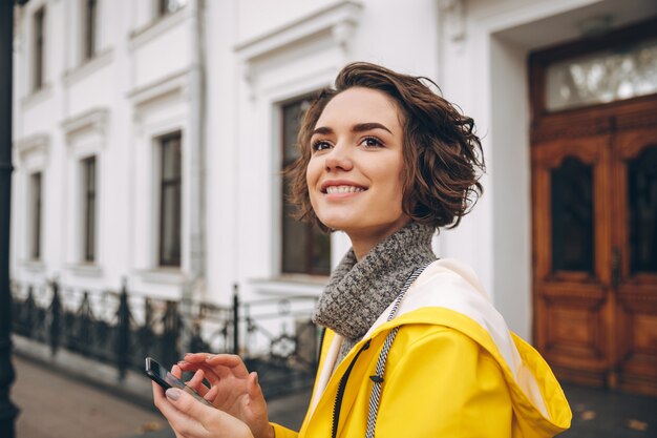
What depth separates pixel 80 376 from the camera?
6.93 m

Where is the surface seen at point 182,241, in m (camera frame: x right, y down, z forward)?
(-2.35, 0.35, 8.80)

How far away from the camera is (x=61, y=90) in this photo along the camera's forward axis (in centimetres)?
1257

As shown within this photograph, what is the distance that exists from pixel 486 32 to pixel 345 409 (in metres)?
4.65

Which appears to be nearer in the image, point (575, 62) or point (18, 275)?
point (575, 62)

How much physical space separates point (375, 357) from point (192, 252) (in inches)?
290

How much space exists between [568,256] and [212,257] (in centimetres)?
498

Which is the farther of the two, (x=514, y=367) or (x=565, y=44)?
(x=565, y=44)

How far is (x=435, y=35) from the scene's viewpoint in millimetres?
5414

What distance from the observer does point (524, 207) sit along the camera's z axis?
18.0 feet

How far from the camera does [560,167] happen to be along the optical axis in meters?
5.42

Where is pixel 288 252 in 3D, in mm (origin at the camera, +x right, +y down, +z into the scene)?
(-559, 464, 7582)

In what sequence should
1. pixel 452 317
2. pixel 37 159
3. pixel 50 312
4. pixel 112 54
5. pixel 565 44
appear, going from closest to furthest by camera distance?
1. pixel 452 317
2. pixel 565 44
3. pixel 50 312
4. pixel 112 54
5. pixel 37 159

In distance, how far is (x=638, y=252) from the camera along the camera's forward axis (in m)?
4.95

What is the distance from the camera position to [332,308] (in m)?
1.40

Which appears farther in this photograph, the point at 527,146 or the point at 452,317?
the point at 527,146

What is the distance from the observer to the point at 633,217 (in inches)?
196

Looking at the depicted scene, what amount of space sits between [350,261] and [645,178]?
434 centimetres

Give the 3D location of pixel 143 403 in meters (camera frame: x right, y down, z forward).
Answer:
(-1.94, 1.93, 5.74)

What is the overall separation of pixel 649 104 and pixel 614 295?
174 centimetres

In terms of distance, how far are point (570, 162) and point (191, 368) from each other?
4876mm

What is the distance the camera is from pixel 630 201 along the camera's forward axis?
5.01 metres

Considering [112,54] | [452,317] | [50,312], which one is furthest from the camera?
[112,54]
